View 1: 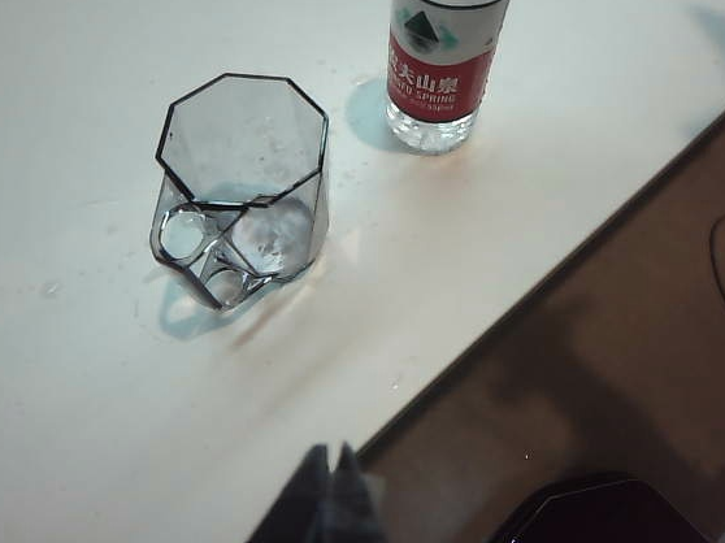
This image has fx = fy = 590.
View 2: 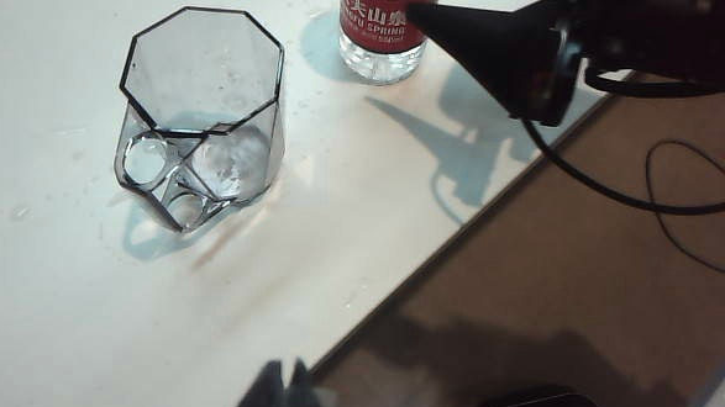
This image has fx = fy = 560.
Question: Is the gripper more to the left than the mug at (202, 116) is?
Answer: no

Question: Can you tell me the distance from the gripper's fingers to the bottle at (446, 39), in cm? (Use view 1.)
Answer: About 27.0 cm straight-line.

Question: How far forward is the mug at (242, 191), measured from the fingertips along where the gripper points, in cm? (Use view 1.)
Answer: Estimated 28.0 cm.

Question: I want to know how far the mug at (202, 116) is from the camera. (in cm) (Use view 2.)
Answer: The camera is 37.9 cm from the mug at (202, 116).

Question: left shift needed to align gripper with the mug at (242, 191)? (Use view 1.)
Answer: yes

